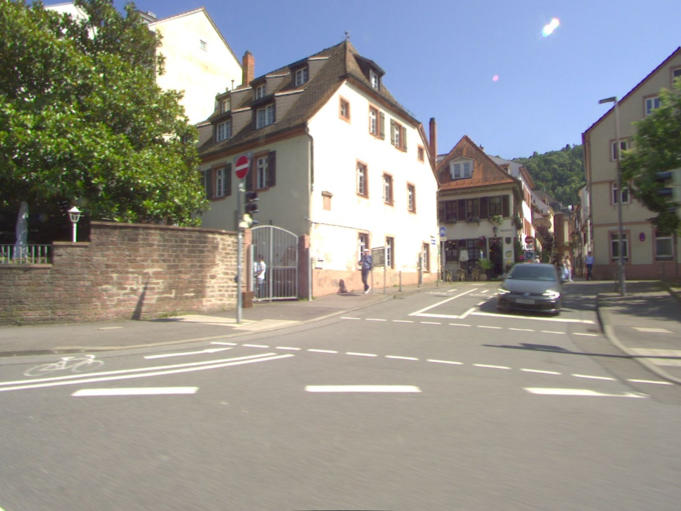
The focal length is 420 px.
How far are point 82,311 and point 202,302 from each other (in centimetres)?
300

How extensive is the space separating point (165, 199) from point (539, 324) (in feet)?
38.9

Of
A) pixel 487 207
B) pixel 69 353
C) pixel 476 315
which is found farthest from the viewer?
pixel 487 207

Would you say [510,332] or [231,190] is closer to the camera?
[510,332]

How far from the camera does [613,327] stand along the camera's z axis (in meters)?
10.2

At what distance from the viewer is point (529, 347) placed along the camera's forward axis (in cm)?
813

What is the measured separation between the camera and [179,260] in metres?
11.9

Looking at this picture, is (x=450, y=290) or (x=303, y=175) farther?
(x=450, y=290)

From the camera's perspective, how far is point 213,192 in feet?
65.9

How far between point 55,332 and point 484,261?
26.8 m

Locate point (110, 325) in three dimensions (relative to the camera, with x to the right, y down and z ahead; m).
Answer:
(-5.66, 1.64, 10.23)

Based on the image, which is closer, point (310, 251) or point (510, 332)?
point (510, 332)

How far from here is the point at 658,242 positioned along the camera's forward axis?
27.0m

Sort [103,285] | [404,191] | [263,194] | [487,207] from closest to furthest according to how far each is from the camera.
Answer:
[103,285] → [263,194] → [404,191] → [487,207]

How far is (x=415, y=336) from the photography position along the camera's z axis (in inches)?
346

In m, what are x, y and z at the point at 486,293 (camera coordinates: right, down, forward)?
(6.51, 1.62, 18.59)

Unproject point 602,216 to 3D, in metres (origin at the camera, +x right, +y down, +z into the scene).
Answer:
(17.78, -2.58, 28.47)

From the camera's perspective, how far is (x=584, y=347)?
27.1ft

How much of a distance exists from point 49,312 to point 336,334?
7336 mm

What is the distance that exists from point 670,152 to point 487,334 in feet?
36.1

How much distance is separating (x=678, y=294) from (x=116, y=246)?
17926mm

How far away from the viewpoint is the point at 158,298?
11.5m

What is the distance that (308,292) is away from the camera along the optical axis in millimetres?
15955
